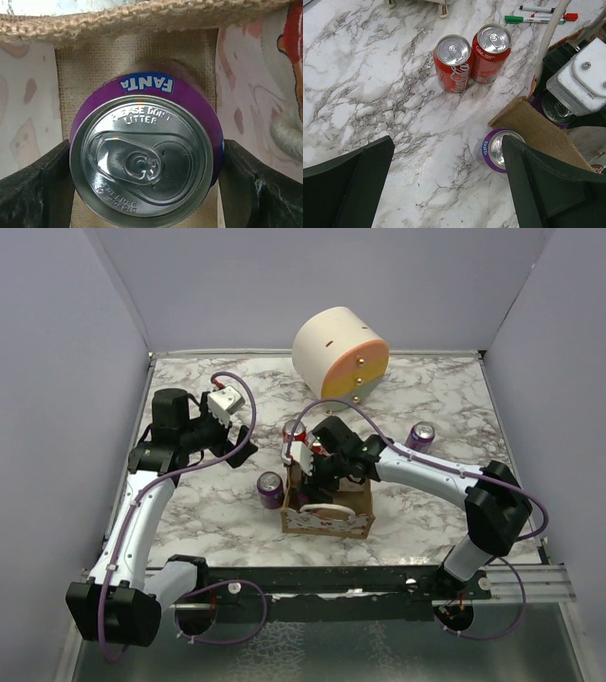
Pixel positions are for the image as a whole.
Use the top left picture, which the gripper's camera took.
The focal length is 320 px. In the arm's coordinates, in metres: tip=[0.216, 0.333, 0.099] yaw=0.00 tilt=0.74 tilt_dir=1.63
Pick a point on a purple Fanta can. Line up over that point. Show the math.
Purple Fanta can: pixel (142, 157)
Spot straight below the gripper: (148, 145)
Error right in the image ≈ 0.000 m
Error up in the image ≈ 0.004 m
Image right, in the arm's axes = (cos(yaw), sin(yaw)) = (cos(0.00), sin(0.00)) = (1.000, 0.000)
Image up, in the arm's axes = (-sin(yaw), cos(yaw)) = (0.000, 1.000)
Move = error right * image right + error up * image up = 0.000 * (1.000, 0.000) + 0.004 * (0.000, 1.000) = (0.000, 0.004) m
New position = tip + move = (0.216, 0.333) + (0.000, 0.004) = (0.216, 0.337) m
Length of the move = sqrt(0.000^2 + 0.004^2) = 0.004 m
Lined up before the move (within 0.02 m)? 0.004 < 0.02, so yes
